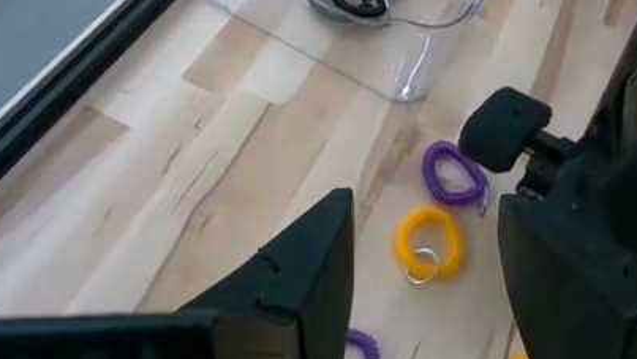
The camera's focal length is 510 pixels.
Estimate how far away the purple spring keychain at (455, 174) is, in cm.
39.8
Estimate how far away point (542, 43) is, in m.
0.48
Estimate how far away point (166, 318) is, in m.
0.04
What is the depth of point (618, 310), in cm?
6.2
